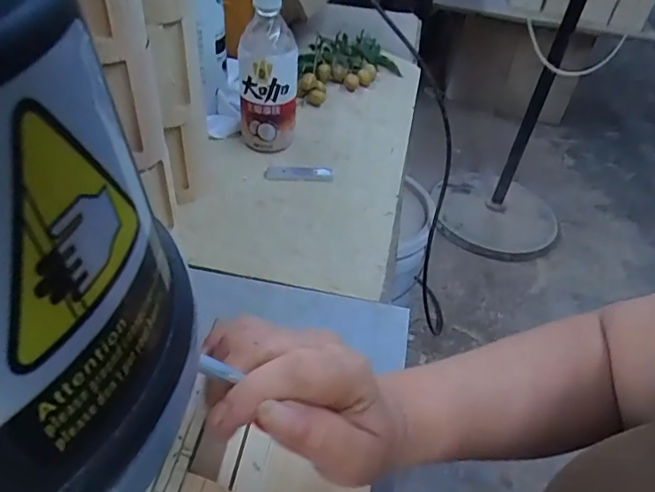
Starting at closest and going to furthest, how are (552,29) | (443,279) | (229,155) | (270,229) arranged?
(270,229) < (229,155) < (443,279) < (552,29)

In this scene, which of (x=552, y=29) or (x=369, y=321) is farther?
(x=552, y=29)

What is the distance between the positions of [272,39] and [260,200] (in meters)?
0.182

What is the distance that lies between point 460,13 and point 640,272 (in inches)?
42.80

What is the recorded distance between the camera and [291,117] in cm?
64.9

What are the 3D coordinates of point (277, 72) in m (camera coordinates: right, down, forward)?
(-0.056, -0.196, 0.591)

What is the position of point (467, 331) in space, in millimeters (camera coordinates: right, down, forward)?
(365, 225, 1368)

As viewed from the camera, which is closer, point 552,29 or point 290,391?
point 290,391

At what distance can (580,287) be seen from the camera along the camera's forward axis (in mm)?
1520

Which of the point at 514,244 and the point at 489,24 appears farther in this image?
the point at 489,24

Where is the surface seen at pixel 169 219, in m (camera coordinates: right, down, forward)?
(-0.156, -0.027, 0.516)

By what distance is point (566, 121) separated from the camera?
2133mm

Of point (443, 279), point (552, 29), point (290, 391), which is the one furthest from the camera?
point (552, 29)

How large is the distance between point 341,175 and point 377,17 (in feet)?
1.298

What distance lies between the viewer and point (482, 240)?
1.573 meters

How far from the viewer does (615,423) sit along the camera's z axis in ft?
1.036

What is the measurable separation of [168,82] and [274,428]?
37.5 cm

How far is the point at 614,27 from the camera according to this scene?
82.49 inches

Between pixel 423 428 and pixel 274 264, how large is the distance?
282 millimetres

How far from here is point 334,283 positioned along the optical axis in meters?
0.510

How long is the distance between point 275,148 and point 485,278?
3.305ft

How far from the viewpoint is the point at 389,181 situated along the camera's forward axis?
2.098 ft

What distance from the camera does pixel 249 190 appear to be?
599mm
